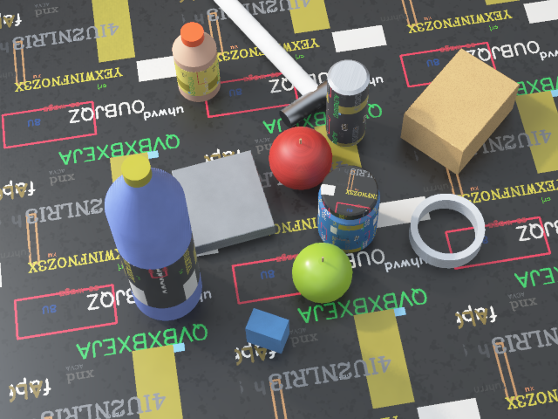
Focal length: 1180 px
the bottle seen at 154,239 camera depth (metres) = 1.26
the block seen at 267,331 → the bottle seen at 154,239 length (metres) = 0.22
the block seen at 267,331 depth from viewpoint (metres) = 1.41
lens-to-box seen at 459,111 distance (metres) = 1.52
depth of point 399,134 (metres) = 1.58
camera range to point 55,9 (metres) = 1.68
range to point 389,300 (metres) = 1.47
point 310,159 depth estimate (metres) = 1.48
